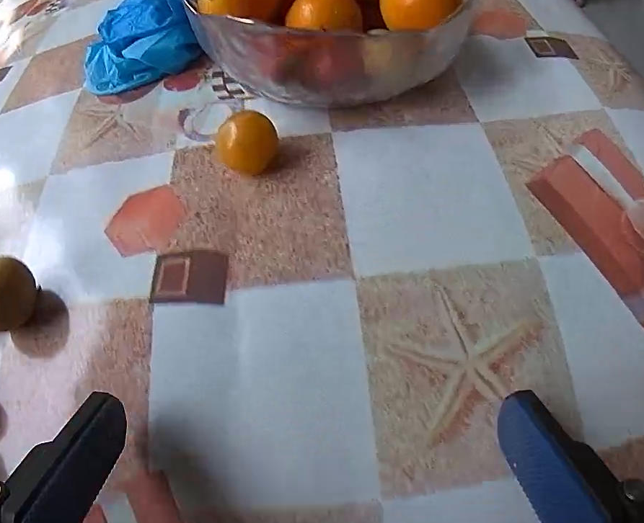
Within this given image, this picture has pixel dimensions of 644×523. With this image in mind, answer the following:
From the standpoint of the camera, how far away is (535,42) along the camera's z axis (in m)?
0.192

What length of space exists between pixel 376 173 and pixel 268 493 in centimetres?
11.2

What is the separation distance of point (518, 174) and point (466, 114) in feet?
0.121

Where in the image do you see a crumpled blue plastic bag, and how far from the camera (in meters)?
[148,24], 0.182 meters

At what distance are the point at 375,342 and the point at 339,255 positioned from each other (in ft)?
0.102

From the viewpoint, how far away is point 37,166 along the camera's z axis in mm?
174

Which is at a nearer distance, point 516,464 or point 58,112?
point 516,464

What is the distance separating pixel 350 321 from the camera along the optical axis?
0.129 metres

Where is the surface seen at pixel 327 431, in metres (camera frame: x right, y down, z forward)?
(0.002, 0.046, 0.113)

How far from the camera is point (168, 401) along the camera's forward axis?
11.8 centimetres

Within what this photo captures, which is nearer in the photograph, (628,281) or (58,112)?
(628,281)

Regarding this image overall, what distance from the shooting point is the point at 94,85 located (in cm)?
19.7

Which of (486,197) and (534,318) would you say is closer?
(534,318)

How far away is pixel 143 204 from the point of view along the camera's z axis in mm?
156

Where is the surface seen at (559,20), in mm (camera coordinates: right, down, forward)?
(139, -141, 203)

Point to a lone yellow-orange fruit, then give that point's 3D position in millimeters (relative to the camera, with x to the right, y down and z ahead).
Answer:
(247, 141), at (-26, -42, 148)

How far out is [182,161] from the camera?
16.6 cm

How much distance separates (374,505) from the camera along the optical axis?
0.102 metres

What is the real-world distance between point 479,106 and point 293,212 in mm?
95
